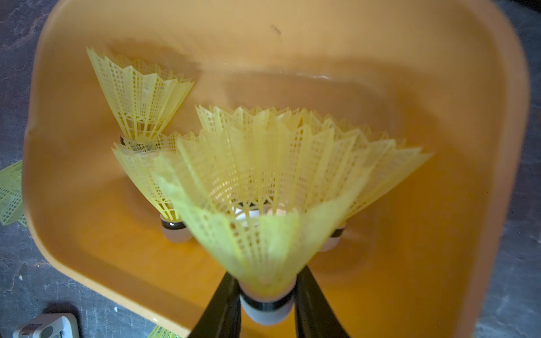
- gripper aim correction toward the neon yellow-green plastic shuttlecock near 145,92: 8.2cm left and 7.2cm up
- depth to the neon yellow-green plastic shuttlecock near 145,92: 12.6cm
